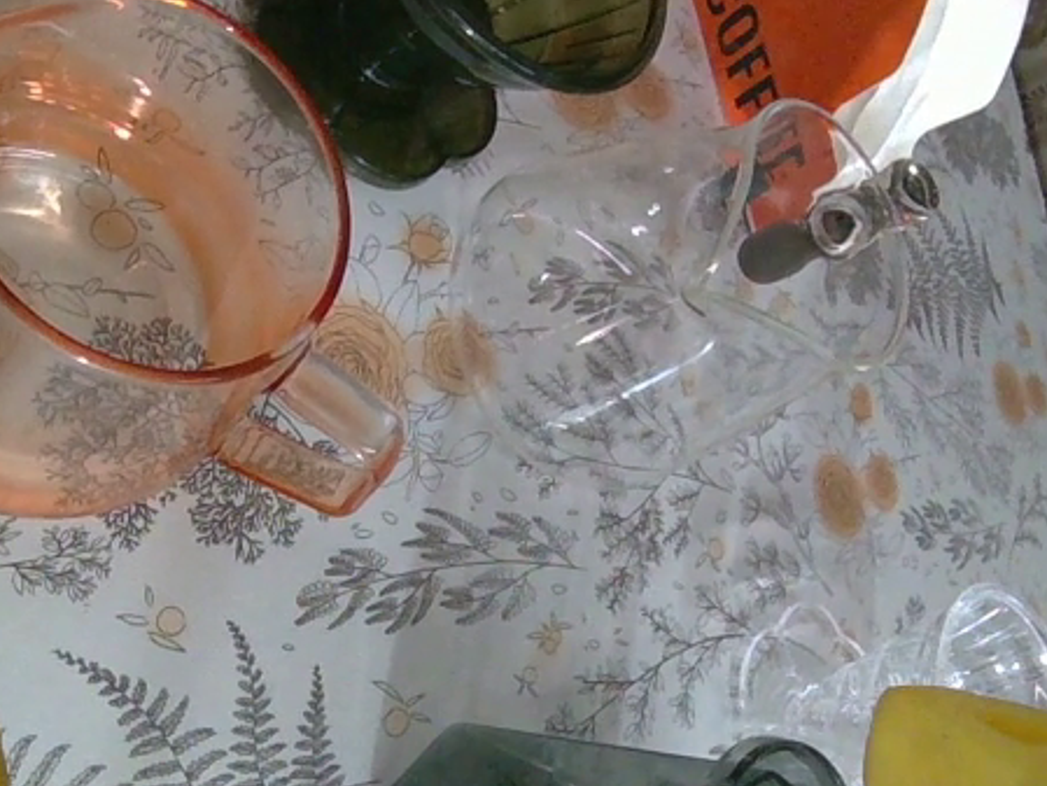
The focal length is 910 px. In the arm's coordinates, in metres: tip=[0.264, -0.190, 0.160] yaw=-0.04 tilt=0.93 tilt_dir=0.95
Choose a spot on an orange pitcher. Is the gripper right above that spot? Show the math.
Orange pitcher: pixel (68, 255)
Going straight down, the gripper lands at: (53, 701)
Gap right in the picture ≈ -0.007 m
Gap up in the picture ≈ 0.109 m
Picture right, in the arm's axes = (cos(yaw), sin(yaw)) = (cos(-0.04), sin(-0.04)) = (0.999, -0.040)
Picture up, in the arm's axes = (-sin(yaw), cos(yaw)) = (0.040, 0.999)
Move = gap right · picture right + gap up · picture up = -0.007 · (0.999, -0.040) + 0.109 · (0.040, 0.999) = (-0.003, 0.109) m
New position = tip + move = (0.264, -0.190) + (-0.003, 0.109) = (0.261, -0.081) m
Length of the move = √((-0.003)² + 0.109²) = 0.109 m
Lined up (within 0.02 m)? 0.109 ≥ 0.02, so no
